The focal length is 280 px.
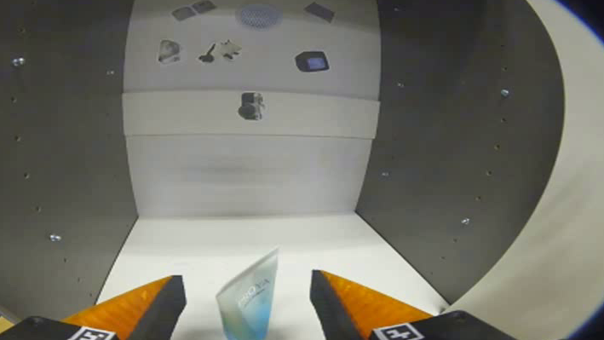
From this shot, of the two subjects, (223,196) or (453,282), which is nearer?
(453,282)

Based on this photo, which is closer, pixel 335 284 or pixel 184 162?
pixel 335 284

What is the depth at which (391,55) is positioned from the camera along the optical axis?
0.378 meters

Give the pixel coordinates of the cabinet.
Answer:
[37, 149]

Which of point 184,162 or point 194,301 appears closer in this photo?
point 194,301

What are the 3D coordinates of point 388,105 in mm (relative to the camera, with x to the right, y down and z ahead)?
(133, -112, 401)

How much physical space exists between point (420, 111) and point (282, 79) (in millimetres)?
200

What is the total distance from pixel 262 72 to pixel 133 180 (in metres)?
0.269

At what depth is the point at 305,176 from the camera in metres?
0.452

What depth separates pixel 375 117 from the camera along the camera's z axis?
446mm

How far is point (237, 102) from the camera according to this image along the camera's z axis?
15.08 inches

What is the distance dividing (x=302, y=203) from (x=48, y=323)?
1.399 ft

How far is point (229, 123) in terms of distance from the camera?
0.389 meters

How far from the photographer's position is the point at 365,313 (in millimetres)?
100

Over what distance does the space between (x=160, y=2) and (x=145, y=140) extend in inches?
9.69

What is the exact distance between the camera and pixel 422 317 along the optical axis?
0.093 metres

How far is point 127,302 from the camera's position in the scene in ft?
0.306

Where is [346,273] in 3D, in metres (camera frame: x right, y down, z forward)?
(0.060, 0.146, 0.327)
